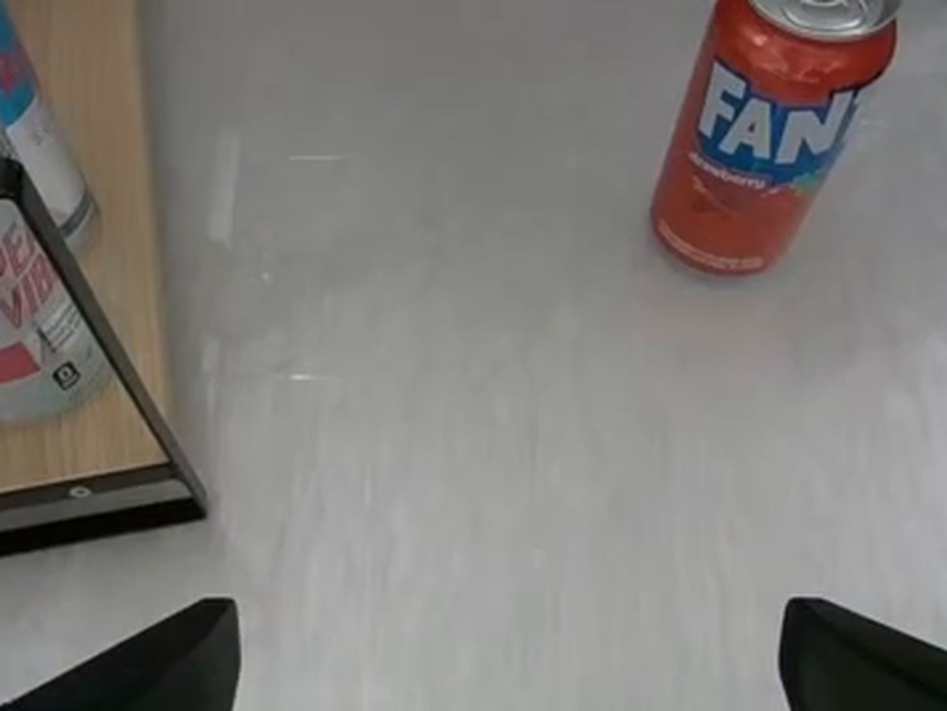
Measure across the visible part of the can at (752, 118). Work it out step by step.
Real size ≈ 6.0 cm
Endpoints: (687, 97), (841, 148)
Size in the image = √((841 − 687)² + (148 − 97)²) = 162 px
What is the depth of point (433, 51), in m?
0.451
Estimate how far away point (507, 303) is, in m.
0.382
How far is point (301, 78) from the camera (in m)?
0.443
